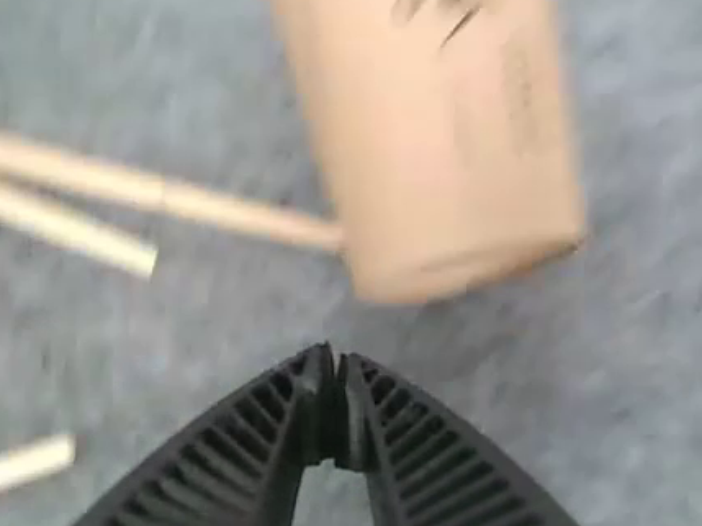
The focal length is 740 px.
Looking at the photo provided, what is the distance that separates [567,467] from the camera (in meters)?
0.182

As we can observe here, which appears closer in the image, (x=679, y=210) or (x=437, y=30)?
(x=437, y=30)

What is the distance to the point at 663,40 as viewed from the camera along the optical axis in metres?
0.233

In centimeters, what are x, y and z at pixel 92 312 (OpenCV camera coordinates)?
(-6.0, 1.1, 17.6)

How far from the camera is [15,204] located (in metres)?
0.177

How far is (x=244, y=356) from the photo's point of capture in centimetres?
17.8

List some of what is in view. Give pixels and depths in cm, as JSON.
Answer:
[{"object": "cup", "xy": [424, 72], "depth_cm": 14.4}]

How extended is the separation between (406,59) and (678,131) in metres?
0.116

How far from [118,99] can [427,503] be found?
142 mm

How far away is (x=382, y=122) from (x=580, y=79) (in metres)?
0.101

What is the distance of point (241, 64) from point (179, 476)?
0.134 metres

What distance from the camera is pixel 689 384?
7.67 inches

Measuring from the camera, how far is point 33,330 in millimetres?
173

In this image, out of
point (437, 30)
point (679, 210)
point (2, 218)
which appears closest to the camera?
point (437, 30)

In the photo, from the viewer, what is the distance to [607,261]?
0.203 meters

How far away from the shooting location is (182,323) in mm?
179

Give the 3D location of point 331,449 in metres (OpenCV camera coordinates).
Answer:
(-0.003, 0.031, 0.124)
